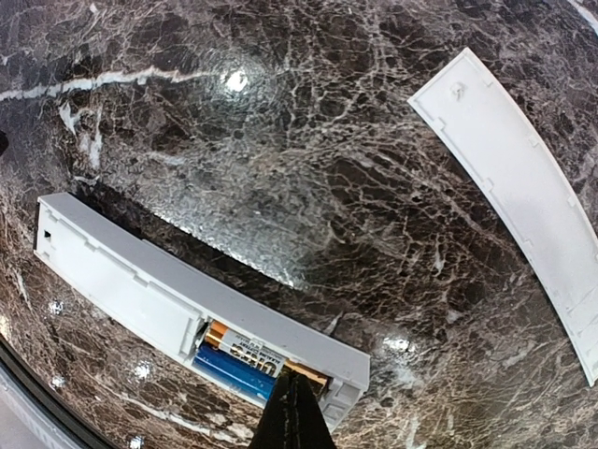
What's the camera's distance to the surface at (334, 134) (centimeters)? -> 10.0
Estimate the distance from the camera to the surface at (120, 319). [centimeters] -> 10.7
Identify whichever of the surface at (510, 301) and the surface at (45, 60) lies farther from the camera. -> surface at (45, 60)
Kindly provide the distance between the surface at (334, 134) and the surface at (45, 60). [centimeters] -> 16.2
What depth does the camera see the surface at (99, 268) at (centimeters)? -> 10.4
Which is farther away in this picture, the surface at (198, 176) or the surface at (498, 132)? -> surface at (198, 176)
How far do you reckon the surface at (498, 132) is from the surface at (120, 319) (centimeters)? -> 14.9
